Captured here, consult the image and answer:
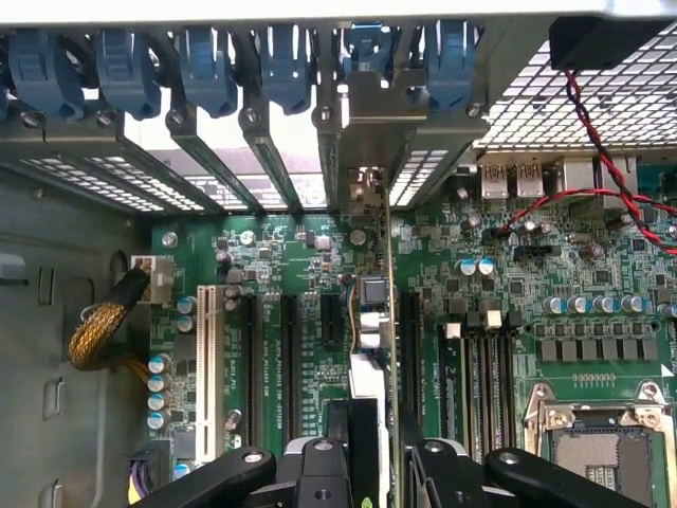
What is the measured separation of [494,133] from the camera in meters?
0.170

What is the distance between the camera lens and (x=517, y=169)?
0.207 meters

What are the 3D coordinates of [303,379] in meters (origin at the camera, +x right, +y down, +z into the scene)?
(-0.018, 0.063, 0.216)

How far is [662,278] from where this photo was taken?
0.217 metres

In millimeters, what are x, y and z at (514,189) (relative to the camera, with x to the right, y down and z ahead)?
(90, -35, 211)

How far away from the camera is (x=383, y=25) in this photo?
10.0 centimetres

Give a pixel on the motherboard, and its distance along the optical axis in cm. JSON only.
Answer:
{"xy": [300, 265], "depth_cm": 22.2}

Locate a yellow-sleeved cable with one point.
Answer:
[102, 333]

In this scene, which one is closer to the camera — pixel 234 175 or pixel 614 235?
pixel 234 175

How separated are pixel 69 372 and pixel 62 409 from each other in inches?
0.56

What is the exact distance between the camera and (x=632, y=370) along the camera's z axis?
21.4cm

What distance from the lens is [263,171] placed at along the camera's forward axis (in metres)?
0.154

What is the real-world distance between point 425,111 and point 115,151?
0.090 metres

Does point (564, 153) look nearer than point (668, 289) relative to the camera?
Yes

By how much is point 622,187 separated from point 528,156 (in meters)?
0.088

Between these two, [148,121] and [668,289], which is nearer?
[148,121]

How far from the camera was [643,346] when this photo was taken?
210 mm

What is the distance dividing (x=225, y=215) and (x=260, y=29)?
0.455 feet

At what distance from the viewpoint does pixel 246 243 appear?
0.730 ft

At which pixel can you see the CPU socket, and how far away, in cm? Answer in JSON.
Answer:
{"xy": [592, 443], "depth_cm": 20.9}

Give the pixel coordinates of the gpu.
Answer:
(373, 307)
